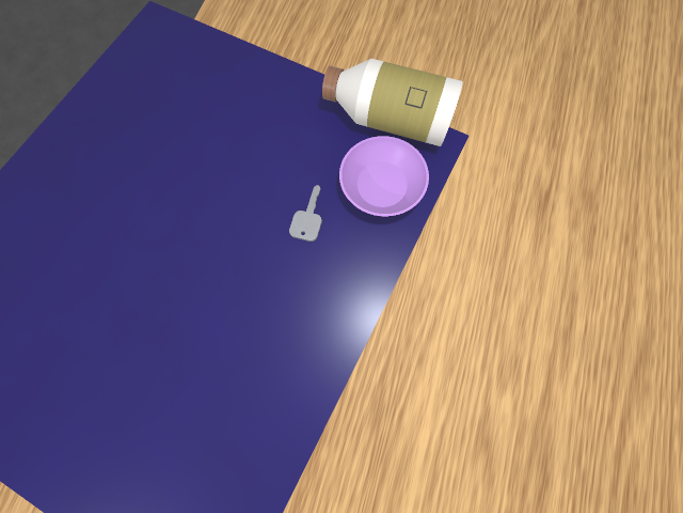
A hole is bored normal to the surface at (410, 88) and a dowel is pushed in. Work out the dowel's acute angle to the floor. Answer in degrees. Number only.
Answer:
75
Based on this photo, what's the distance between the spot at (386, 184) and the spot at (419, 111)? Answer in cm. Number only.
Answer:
7.0
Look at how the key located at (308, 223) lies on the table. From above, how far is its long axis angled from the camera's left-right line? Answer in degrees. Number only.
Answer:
75
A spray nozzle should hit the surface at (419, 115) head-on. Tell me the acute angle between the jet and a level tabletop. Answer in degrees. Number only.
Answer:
35
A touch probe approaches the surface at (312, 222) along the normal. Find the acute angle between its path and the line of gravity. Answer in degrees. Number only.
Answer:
0
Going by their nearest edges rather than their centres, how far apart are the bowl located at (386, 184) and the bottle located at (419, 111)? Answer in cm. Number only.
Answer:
0.6
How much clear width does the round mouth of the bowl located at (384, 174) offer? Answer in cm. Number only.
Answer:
7.8
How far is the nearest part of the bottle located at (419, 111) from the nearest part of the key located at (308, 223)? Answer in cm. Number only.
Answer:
7.1
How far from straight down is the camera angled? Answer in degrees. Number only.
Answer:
16
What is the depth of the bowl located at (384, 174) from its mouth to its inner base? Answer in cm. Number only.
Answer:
1.8
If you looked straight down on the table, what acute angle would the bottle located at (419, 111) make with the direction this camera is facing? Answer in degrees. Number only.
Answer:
69
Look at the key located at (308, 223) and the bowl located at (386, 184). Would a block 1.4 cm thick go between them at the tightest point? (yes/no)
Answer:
Yes.
